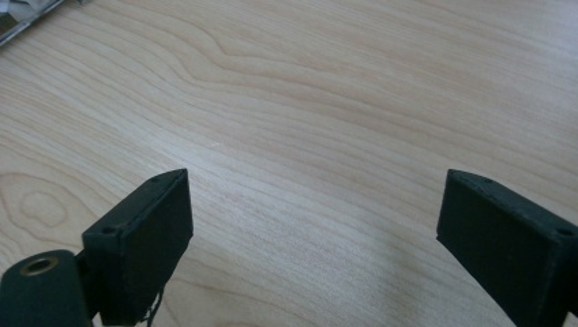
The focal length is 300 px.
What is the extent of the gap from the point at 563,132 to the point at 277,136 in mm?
139

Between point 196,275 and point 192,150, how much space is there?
0.059 meters

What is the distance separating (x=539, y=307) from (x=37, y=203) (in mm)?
180

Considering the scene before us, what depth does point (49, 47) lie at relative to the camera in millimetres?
184

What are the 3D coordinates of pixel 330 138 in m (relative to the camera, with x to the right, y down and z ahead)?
(0.021, -0.012, 0.145)

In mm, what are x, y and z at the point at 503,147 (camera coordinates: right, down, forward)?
(102, -7, 140)

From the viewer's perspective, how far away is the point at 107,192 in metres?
0.135

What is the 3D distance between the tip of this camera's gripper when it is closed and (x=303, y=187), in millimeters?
21

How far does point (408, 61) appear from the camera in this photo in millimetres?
169

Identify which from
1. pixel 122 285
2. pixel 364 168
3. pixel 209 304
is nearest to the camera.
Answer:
pixel 122 285

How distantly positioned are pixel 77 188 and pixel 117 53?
0.295 feet

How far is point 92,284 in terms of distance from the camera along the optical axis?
0.194 ft

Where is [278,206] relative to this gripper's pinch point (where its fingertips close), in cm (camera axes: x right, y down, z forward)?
(-1.3, 1.2, 1.7)

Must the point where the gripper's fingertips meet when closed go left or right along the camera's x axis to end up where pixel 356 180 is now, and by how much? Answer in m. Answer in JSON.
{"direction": "right", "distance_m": 0.022}

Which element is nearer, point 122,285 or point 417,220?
point 122,285

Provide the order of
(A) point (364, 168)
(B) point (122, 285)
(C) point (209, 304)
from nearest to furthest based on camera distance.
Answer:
(B) point (122, 285)
(C) point (209, 304)
(A) point (364, 168)

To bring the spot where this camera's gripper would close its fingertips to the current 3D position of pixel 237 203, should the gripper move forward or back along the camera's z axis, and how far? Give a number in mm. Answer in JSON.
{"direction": "forward", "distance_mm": 18}

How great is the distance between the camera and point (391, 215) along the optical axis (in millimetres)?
126

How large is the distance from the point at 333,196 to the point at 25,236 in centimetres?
13.3

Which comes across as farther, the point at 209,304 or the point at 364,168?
the point at 364,168

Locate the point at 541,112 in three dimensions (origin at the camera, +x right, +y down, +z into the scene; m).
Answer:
(0.129, -0.026, 0.149)

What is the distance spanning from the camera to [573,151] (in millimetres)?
138

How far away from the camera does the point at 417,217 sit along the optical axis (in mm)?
125

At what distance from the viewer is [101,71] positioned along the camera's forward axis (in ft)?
0.565

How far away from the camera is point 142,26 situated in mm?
191

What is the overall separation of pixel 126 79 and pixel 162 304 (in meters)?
0.125

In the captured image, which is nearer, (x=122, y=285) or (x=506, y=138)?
(x=122, y=285)
